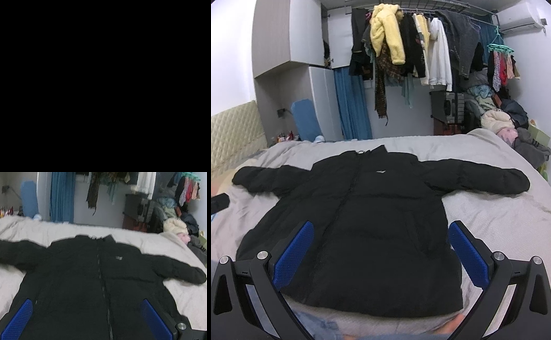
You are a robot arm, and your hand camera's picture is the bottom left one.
Which one's further back, the black jacket located at 81,287 or the spot at pixel 98,229? Answer in a sentence.
It would be the spot at pixel 98,229.
I want to know how far the spot at pixel 72,197 is from the camera. Tell me briefly.
About 211.4 cm from the camera.
How much distance lies between the black jacket located at 81,287 and the spot at pixel 72,197, point to point? Tell me briefly.
approx 208.9 cm
Work out whether the spot at pixel 16,182 or the spot at pixel 156,200 is the more distant one. Answer in a sentence.
I'd go with the spot at pixel 156,200.
Find the depth of the spot at pixel 43,271. Answer in a sentence.
It's 47.8 cm away.
I want to know how far the spot at pixel 172,277 is from the camera. Answer in a sentence.
I'd say 61.8 cm.
Report the point-to-point distance between the spot at pixel 113,176 and the spot at pixel 156,200. Answer in a sentence.
My estimate is 119.1 cm.
Say the depth of the spot at pixel 113,176. Tell me briefly.
Estimated at 123.5 cm.
